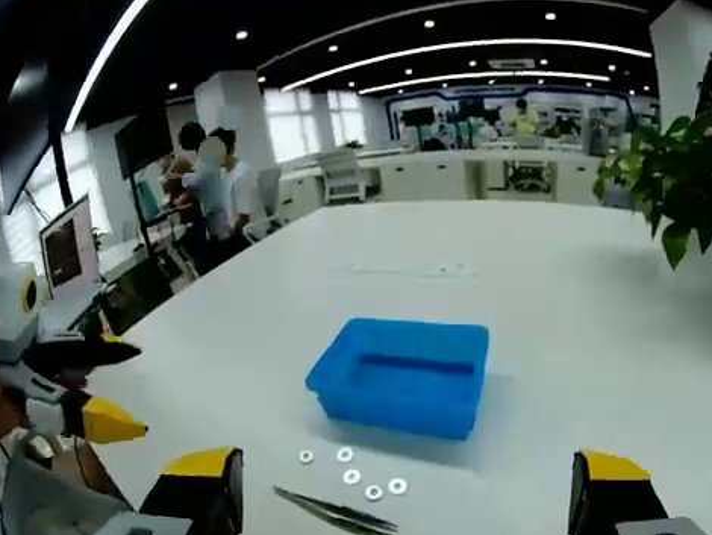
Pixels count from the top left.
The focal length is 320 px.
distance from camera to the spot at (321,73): 445.8 cm
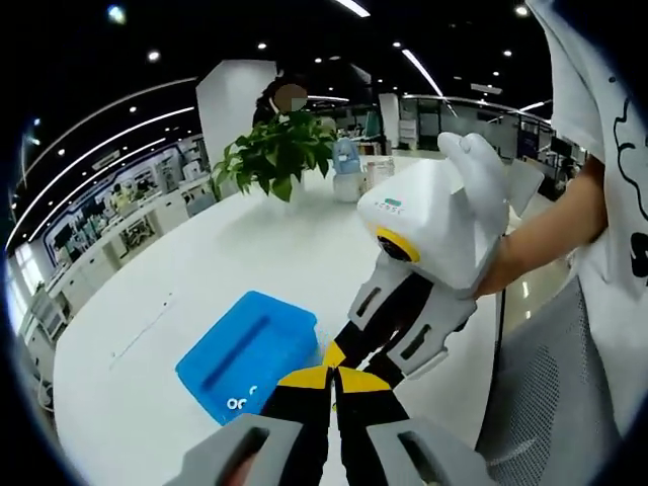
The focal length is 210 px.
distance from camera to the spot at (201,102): 203.1 cm
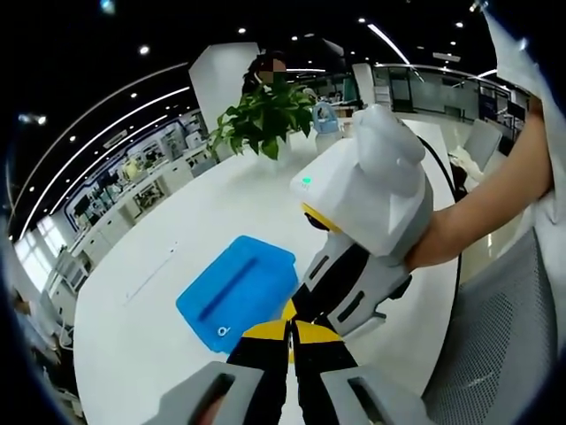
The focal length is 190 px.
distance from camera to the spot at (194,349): 22.1 cm
